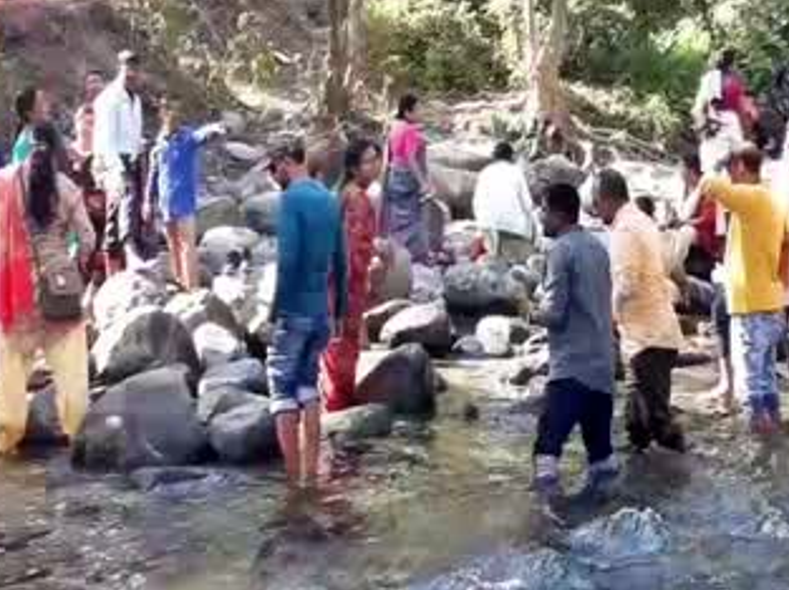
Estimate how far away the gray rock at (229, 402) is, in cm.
986.7
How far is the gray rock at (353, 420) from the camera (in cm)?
1000.0
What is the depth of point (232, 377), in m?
10.47
